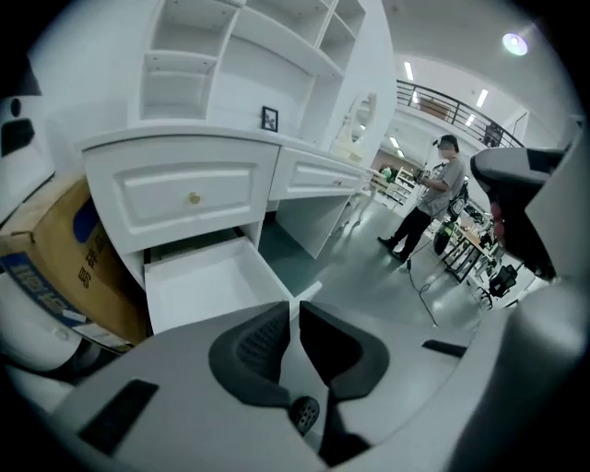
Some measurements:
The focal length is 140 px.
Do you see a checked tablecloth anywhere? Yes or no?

no

Find a small knob and give the pixel.

x=194, y=197

